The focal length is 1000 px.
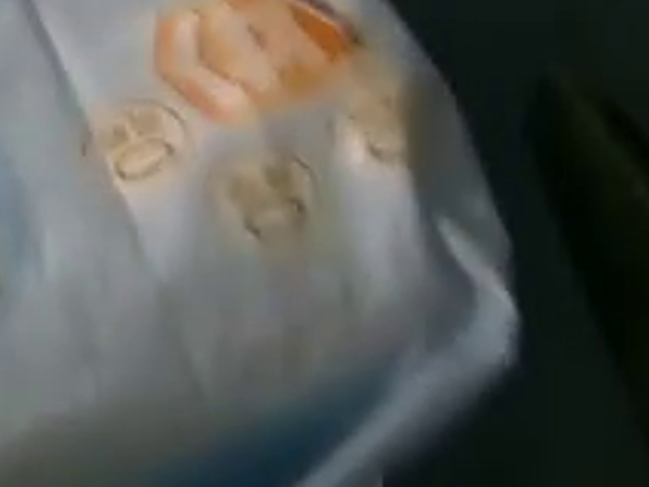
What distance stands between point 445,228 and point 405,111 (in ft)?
0.04

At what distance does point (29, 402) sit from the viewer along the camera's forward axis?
0.09 m

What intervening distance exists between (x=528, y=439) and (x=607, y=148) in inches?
3.54

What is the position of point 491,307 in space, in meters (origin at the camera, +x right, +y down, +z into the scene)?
(0.016, 0.006, 0.110)

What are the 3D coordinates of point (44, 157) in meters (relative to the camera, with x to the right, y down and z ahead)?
(-0.028, -0.008, 0.099)

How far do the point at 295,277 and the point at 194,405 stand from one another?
0.02 m

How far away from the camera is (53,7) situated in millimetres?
104

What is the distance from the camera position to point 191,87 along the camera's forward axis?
0.10 m

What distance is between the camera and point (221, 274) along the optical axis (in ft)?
0.33

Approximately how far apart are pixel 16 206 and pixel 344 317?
3.4 centimetres

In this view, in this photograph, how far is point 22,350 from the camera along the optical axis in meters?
0.09

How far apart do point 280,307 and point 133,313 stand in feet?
0.05

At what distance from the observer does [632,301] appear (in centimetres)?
11.5

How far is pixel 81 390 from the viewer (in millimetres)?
94

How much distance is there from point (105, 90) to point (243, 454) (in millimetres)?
39

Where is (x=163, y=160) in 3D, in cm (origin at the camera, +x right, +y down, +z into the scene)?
(-1.6, -0.8, 10.2)

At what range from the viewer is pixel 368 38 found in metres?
0.11

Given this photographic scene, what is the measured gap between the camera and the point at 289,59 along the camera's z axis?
10.8 cm
